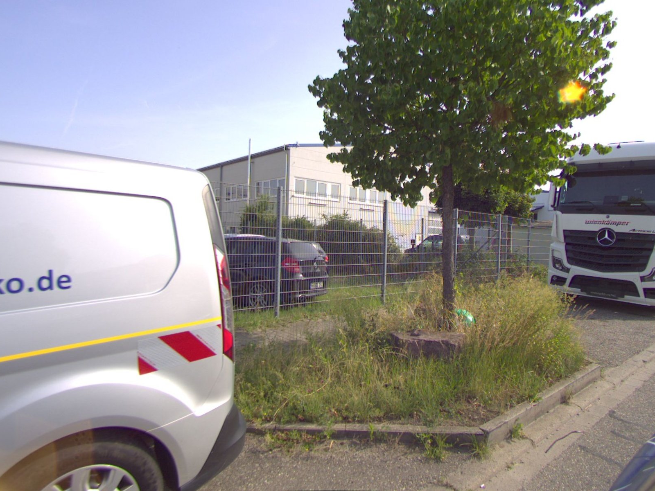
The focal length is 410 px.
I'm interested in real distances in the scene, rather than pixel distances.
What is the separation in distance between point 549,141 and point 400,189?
2.22 m

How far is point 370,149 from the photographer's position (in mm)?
4983

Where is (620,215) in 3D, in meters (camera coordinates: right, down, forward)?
(6.24, -0.62, 8.55)

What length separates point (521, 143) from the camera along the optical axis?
12.9 ft

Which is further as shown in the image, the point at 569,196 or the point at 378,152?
the point at 569,196

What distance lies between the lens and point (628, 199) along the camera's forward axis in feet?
27.7

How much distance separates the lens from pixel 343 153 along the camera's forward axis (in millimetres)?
5157

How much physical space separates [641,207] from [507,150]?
6311 mm

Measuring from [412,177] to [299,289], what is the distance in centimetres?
313

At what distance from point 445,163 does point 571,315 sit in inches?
196

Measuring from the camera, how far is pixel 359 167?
5.12 metres

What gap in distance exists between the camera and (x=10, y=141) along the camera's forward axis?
5.96 ft

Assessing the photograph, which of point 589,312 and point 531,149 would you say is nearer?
point 531,149

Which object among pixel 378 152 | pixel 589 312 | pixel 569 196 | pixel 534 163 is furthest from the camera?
pixel 569 196

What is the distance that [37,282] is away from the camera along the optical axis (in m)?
1.52

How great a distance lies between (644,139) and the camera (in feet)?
28.6

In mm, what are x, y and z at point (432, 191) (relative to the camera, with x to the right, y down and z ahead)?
(1438, -701, 5497)

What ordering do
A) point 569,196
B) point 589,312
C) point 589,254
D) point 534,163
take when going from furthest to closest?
point 569,196
point 589,254
point 589,312
point 534,163

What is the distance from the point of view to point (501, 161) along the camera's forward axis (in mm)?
4114

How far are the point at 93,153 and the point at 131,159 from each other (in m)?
0.16

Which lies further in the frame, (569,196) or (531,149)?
(569,196)

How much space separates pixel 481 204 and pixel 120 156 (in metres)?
12.8

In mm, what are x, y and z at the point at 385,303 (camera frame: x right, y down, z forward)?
(1155, 1106, 8043)
